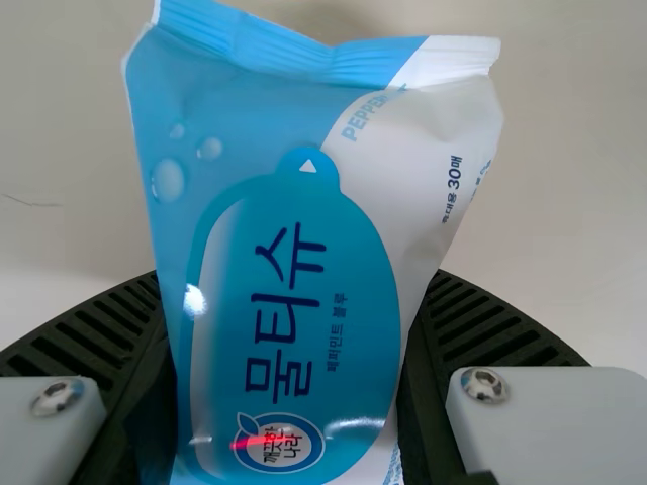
Locate the wet wipes pack and estimate the distance from the camera (inches).
Answer: 293,212, 3.1in
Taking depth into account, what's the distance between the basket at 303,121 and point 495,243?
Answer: Basket not found.
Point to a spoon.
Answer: Not in view.
